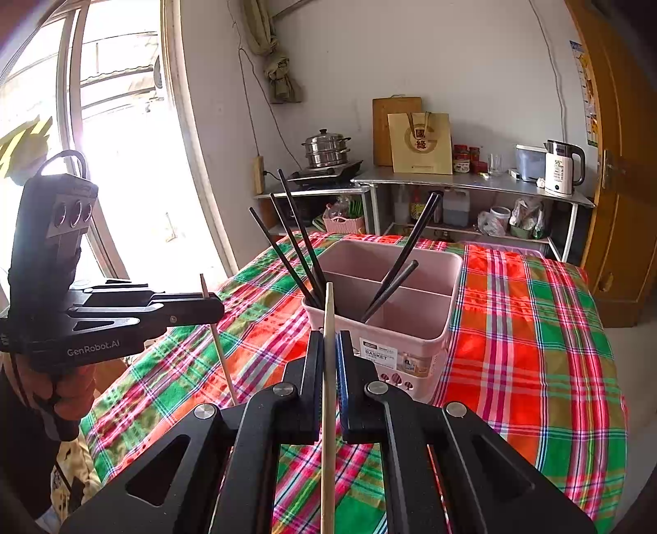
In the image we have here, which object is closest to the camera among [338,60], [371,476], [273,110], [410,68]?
[371,476]

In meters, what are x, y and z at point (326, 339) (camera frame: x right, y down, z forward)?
(0.000, 0.030, 0.119)

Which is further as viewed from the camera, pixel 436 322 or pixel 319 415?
pixel 436 322

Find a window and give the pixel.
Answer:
(103, 164)

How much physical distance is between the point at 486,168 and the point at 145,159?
11.761 feet

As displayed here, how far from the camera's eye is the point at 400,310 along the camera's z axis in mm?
245

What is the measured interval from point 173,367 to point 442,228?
4.700ft

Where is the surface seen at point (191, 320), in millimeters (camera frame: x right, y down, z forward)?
(-90, 30, 149)

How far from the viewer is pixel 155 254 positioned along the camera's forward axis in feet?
10.346

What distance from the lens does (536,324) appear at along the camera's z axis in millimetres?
281

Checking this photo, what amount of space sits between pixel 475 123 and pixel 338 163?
854mm

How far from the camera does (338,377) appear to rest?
90 millimetres

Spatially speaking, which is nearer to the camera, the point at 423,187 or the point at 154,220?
the point at 423,187

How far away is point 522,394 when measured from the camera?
0.205m

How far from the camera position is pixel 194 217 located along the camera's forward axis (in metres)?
1.363

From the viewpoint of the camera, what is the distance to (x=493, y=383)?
0.761ft

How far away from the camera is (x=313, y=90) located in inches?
54.36

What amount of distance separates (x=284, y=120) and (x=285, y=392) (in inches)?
73.27
